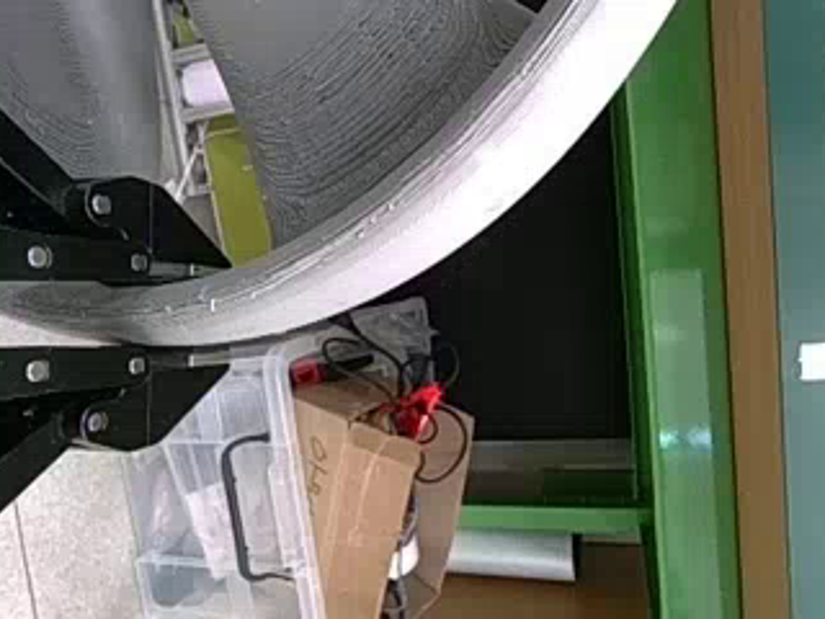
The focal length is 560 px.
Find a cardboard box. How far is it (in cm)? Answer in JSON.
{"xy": [362, 462], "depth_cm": 72.1}
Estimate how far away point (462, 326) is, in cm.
127.9
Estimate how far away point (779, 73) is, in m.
0.276
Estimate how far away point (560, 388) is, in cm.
124.3
